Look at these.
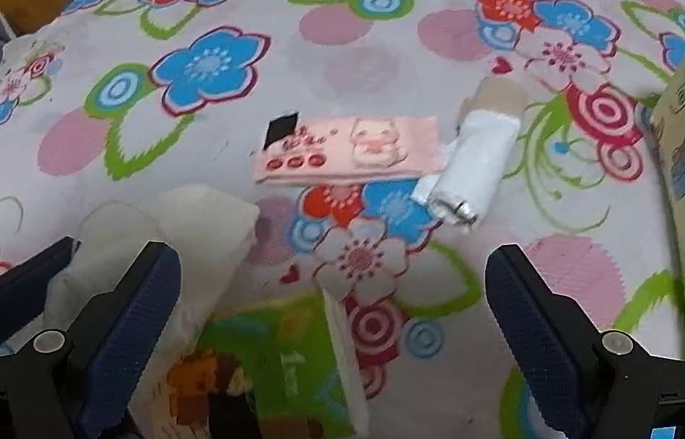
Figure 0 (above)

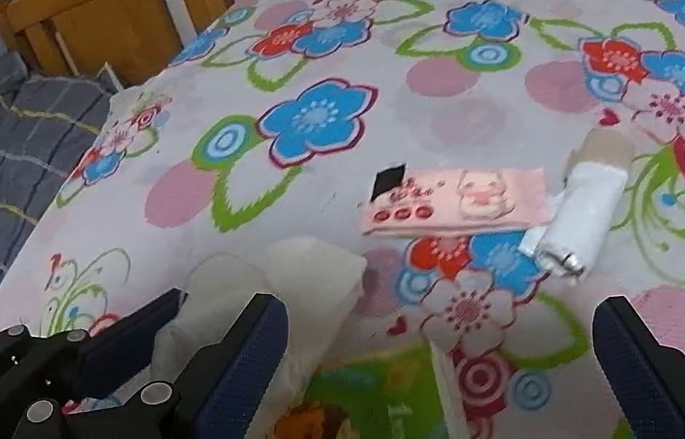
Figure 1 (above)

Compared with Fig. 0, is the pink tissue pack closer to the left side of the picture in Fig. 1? no
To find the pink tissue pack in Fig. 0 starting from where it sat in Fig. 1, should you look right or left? left
